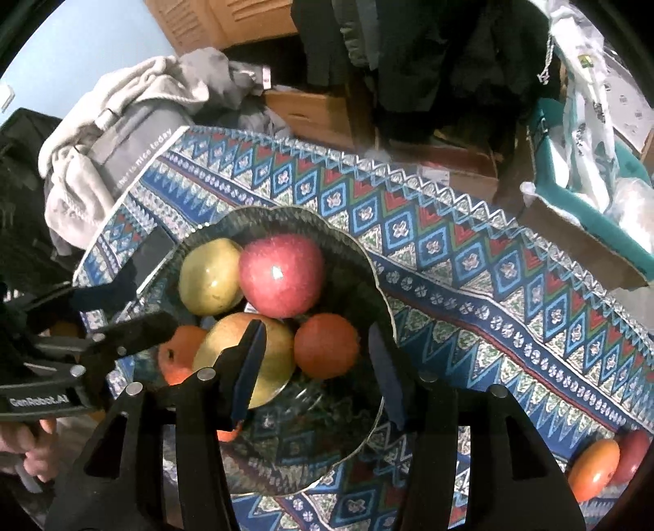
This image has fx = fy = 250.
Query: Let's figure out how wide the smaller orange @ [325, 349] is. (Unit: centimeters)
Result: Something like 4.4 centimeters.
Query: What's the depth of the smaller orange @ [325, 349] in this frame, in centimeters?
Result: Estimated at 15.8 centimeters.
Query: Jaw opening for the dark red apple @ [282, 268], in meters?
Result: Around 0.060 meters across.
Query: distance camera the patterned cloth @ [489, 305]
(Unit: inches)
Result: That's 5.8 inches.
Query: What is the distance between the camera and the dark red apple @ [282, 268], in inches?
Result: Looks like 6.4 inches.
